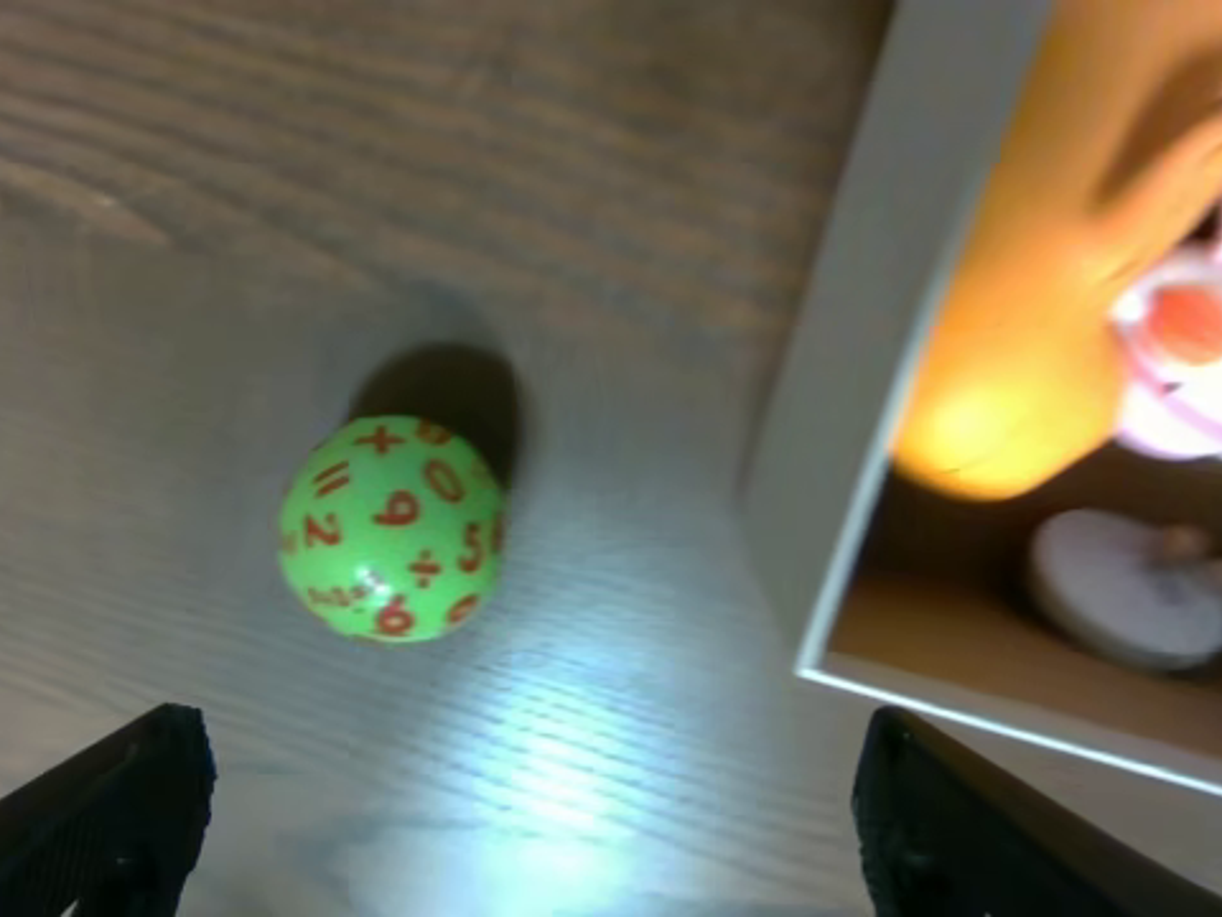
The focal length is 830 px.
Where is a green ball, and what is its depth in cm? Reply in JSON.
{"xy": [390, 513], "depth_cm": 21.4}
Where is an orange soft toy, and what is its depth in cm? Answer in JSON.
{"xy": [1154, 98], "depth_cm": 16.7}
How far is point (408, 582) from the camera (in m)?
0.216
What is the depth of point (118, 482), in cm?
29.3
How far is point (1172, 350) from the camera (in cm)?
19.1
